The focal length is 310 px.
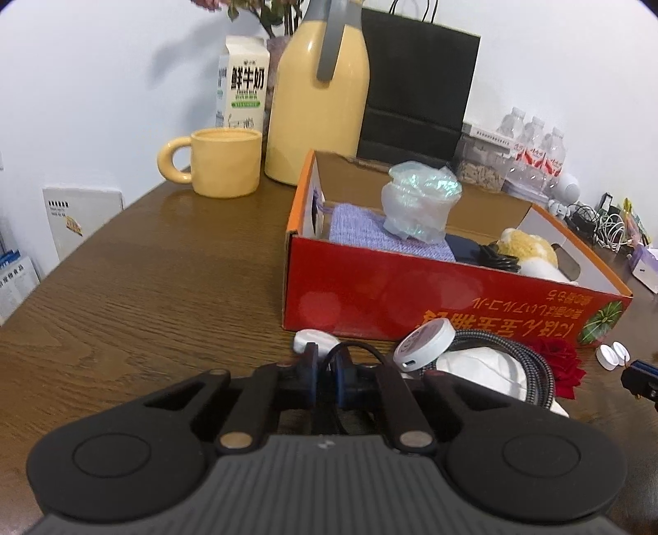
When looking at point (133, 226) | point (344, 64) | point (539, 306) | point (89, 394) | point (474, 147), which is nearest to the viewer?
point (89, 394)

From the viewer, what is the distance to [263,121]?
1.586 feet

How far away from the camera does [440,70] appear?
1.423ft

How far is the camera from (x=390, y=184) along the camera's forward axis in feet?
0.719

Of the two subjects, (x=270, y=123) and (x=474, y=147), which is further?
(x=474, y=147)

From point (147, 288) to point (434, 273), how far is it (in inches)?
8.20

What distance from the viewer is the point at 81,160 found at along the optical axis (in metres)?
0.665

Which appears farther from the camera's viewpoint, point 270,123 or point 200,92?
point 200,92

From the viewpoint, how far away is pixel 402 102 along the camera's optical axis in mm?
480

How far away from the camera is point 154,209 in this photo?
322mm

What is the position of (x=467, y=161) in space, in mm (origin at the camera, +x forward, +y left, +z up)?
(516, -269, 217)

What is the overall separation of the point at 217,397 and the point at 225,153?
327 millimetres

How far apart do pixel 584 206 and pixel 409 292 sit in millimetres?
768

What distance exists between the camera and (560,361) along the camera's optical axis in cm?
16.6

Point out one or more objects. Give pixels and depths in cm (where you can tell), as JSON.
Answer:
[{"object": "thin black cable", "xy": [353, 343]}, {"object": "grey braided cable", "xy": [513, 361]}, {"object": "crumpled plastic bag", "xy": [420, 205], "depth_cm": 20.9}, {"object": "yellow mug", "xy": [226, 163], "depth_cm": 34.3}, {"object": "red cardboard box", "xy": [411, 288], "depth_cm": 17.5}, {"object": "milk carton", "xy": [245, 82], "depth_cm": 42.2}]

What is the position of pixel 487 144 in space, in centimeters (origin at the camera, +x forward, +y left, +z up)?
(46.9, -29.3, 23.8)

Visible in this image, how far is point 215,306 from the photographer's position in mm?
210

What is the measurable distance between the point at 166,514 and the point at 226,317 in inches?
6.93
